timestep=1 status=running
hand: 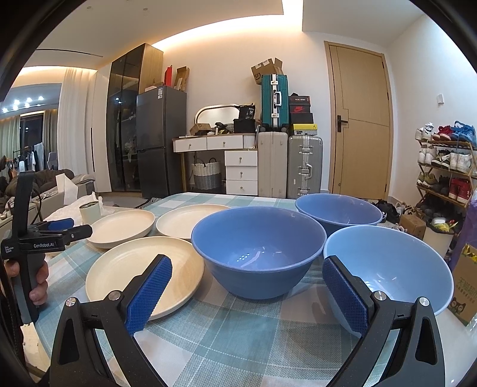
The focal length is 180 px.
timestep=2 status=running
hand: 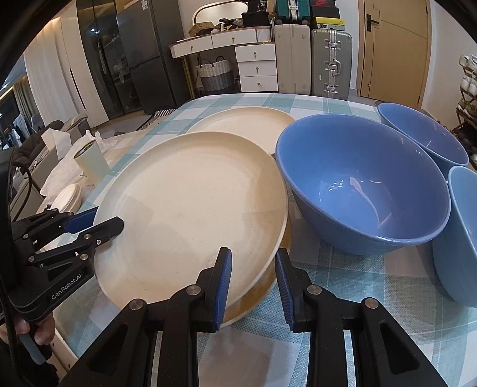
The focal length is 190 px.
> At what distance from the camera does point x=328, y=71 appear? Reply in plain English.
I'd estimate 1.38 meters.
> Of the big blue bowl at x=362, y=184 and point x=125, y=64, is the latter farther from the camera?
Yes.
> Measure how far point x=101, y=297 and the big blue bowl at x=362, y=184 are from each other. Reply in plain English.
Best guess: 0.36 meters.
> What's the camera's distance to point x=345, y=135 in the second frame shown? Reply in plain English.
About 0.20 meters.
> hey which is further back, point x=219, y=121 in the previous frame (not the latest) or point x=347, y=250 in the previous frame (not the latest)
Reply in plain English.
It would be point x=219, y=121 in the previous frame (not the latest).
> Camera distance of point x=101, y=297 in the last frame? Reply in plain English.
About 0.17 meters.
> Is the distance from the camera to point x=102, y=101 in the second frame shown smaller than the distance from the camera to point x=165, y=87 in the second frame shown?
No.
